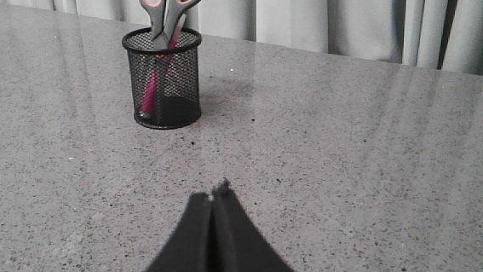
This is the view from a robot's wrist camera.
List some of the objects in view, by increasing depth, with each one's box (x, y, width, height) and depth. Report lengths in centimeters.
black mesh pen holder: [122, 28, 79, 101]; 46.2 cm
pink pen: [139, 14, 48, 105]; 47.8 cm

